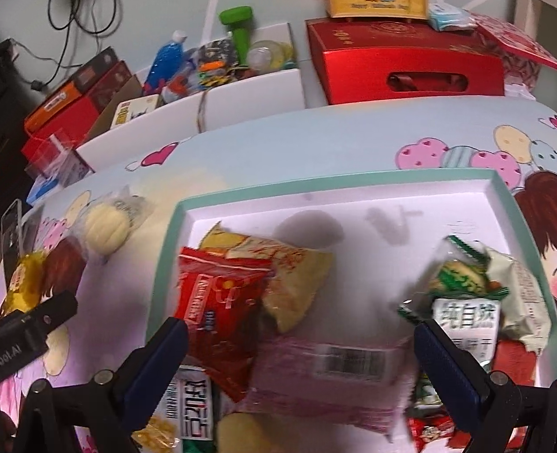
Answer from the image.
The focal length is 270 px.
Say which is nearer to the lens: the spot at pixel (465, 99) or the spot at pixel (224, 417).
spot at pixel (224, 417)
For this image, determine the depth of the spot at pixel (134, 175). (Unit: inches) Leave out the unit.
12.8
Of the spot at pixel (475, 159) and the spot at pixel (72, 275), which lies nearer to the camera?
spot at pixel (475, 159)
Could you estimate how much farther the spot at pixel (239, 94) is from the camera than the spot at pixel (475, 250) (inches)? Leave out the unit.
6.8
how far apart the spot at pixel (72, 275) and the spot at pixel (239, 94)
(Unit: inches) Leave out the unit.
12.6
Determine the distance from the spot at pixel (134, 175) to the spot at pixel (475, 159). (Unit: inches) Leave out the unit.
16.1
